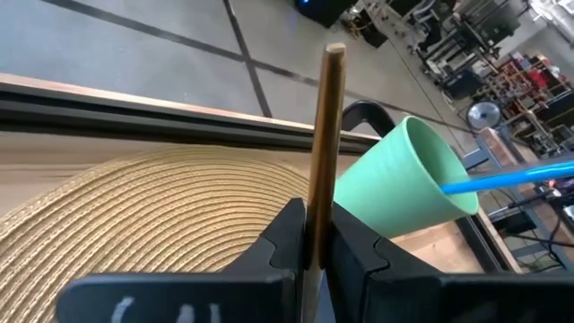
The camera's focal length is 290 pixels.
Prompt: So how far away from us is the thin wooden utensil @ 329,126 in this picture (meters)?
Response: about 0.075m

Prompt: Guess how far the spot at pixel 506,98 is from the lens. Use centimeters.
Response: about 416.6cm

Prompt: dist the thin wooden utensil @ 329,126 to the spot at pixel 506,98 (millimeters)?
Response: about 5245mm

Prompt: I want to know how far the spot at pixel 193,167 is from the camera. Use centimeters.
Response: about 22.7cm

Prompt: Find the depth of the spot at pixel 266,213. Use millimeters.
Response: about 248mm

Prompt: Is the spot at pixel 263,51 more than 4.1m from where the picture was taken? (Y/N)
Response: N

